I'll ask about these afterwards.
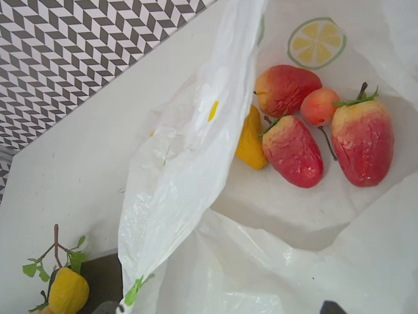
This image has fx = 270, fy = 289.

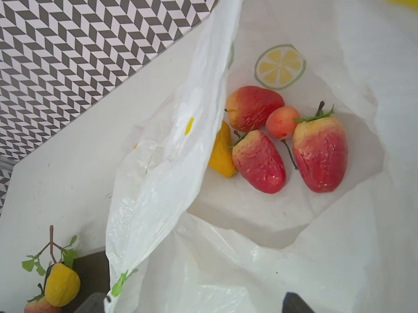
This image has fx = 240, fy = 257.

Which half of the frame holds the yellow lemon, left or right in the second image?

Left.

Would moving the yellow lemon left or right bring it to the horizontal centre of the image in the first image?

Right.

